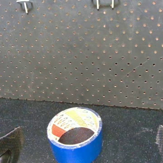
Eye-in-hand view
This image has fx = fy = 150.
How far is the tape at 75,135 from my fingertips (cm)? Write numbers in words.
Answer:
twenty centimetres
